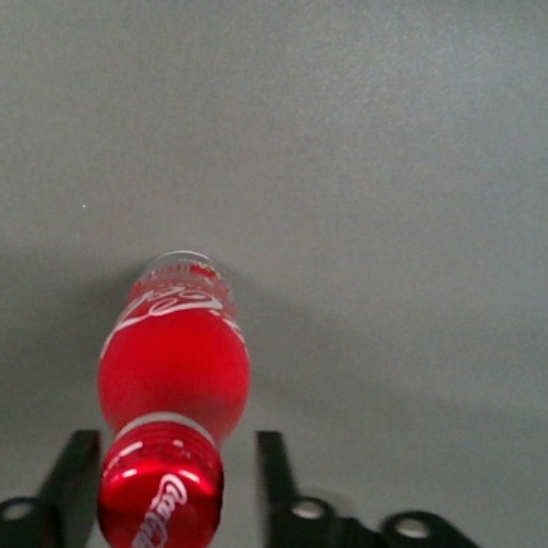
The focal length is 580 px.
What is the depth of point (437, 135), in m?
0.295
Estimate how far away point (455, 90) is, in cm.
29.1
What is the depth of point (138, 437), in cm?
13.5
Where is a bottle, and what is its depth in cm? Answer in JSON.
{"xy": [174, 362], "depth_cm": 16.8}
